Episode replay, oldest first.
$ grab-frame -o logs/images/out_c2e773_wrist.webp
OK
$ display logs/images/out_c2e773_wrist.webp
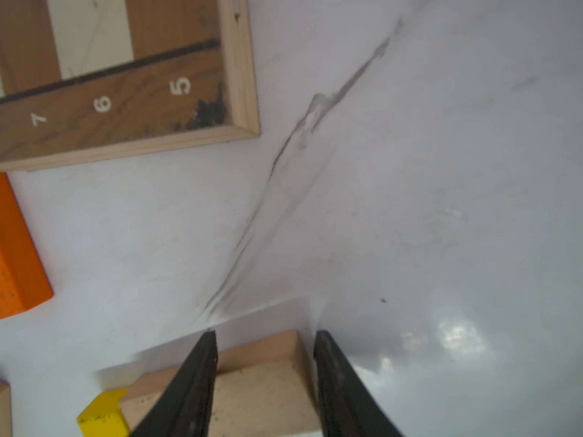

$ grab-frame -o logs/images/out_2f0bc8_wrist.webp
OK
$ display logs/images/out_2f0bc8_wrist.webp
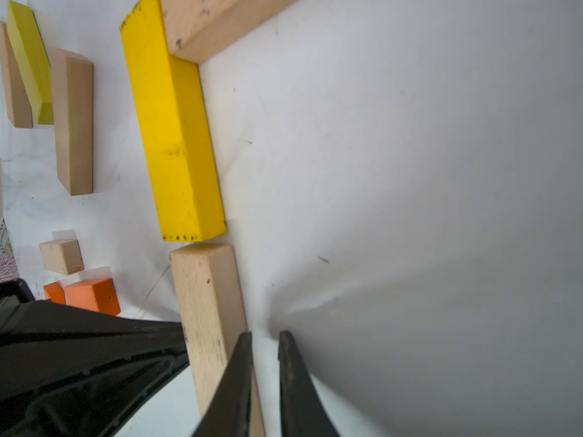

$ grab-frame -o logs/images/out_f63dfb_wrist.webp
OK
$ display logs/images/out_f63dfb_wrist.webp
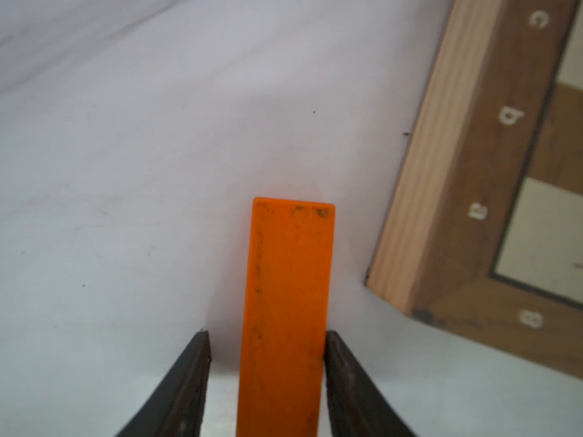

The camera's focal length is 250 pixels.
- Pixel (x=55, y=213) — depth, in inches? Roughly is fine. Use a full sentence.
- From where the picture was taken, pixel (x=55, y=213) is about 3 in away.
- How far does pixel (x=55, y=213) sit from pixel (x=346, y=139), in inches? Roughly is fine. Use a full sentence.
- Pixel (x=346, y=139) and pixel (x=55, y=213) sit about 5 in from each other.
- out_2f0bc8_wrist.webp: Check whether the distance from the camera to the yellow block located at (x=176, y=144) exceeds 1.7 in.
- Yes
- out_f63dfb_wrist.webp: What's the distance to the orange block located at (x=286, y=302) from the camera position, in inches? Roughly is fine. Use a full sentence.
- The depth at the orange block located at (x=286, y=302) is 3 in.
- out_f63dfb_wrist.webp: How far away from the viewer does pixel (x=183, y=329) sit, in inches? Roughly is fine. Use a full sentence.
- The depth at pixel (x=183, y=329) is 4 in.
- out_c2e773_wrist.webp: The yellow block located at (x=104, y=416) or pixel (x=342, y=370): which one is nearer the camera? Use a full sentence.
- Between the yellow block located at (x=104, y=416) and pixel (x=342, y=370), the lens is nearest to pixel (x=342, y=370).
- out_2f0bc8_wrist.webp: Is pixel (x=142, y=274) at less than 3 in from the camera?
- No
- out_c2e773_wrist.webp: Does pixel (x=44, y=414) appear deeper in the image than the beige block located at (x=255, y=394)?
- Yes
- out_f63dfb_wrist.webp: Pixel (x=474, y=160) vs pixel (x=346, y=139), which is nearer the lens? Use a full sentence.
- Of pixel (x=346, y=139) and pixel (x=474, y=160), the one nearer the lens is pixel (x=474, y=160).
